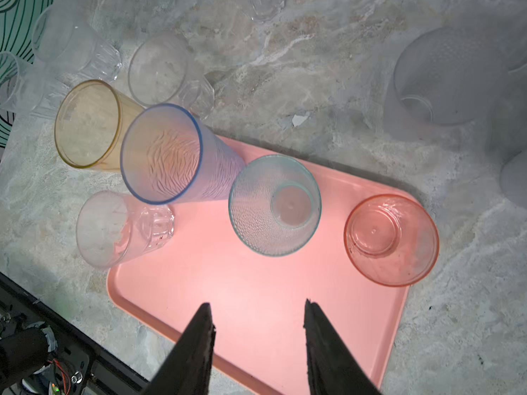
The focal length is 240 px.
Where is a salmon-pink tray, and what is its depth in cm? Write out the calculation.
Pixel: (256, 289)
Edge pixels: (166, 243), (401, 312)
Apparent size = √((401 − 166)² + (312 − 243)²) = 245 px
True size ≈ 30.5 cm
Distance from the camera = focal length × true size ÷ apparent size = 240 × 30.5 ÷ 245 = 29.9 cm
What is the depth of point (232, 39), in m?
0.359
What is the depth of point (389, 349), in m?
0.256
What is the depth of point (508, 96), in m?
0.263
